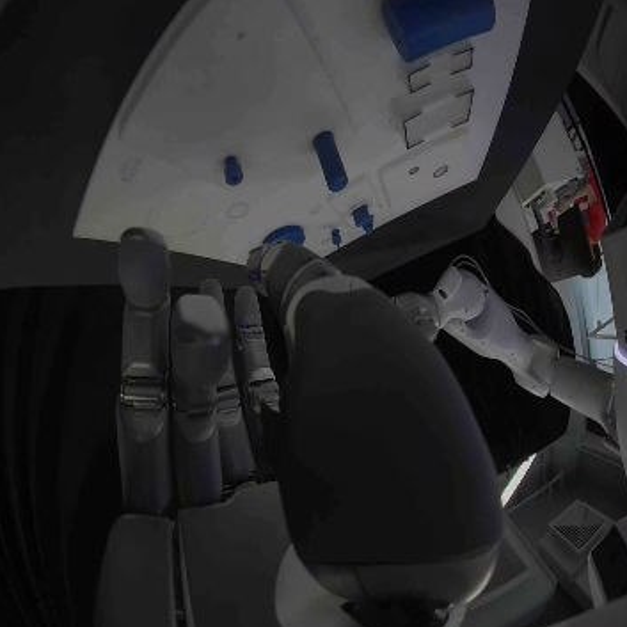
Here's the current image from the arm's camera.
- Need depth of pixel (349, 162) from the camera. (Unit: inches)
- Approximately 8.9 in.
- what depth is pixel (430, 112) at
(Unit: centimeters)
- Depth: 16.2 cm.
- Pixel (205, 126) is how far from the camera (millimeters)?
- The depth is 121 mm.
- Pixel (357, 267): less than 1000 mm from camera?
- Yes.
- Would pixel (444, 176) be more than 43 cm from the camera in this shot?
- No.
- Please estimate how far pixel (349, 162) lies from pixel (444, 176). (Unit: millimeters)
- Looks like 171 mm.
